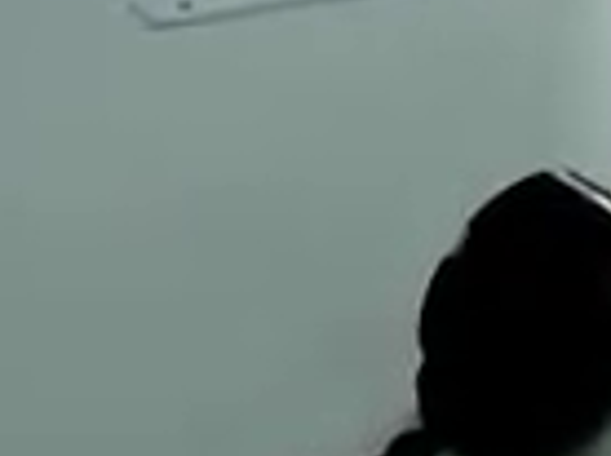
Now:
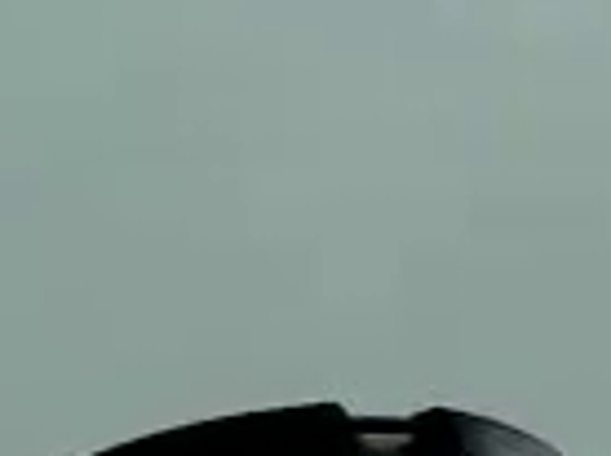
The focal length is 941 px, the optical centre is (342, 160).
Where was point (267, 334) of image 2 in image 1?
[373, 242]
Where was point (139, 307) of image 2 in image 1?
[302, 246]
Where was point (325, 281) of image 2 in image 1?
[382, 215]
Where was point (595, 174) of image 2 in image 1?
[476, 144]
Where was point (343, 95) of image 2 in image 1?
[322, 129]
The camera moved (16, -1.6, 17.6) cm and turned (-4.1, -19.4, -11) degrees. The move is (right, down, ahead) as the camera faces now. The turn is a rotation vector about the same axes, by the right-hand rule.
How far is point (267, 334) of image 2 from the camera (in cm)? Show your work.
Same point in image 1: (373, 242)
Lens distortion: small
With the camera's turn undone = (373, 242) rotated by (4.1, 19.4, 11) degrees = (695, 214)
Shift in x = 695 - 267 = 428 px
Pixels from centre = 695 - 342 = 353 px
Depth = (focal length * move right - pixels from centre * move ahead) / shift = (941 * 16 - 353 * 17.6) / 428 = (15056 - 6212.8) / 428 = 8843.2 / 428 = 20.7 cm
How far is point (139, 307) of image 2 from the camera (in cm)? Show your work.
Same point in image 1: (302, 246)
Lens distortion: small
With the camera's turn undone = (302, 246) rotated by (4.1, 19.4, 11) degrees = (617, 202)
Shift in x = 617 - 139 = 478 px
Pixels from centre = 617 - 342 = 275 px
Depth = (focal length * move right - pixels from centre * move ahead) / shift = (941 * 16 - 275 * 17.6) / 478 = (15056 - 4840) / 478 = 10216 / 478 = 21.4 cm
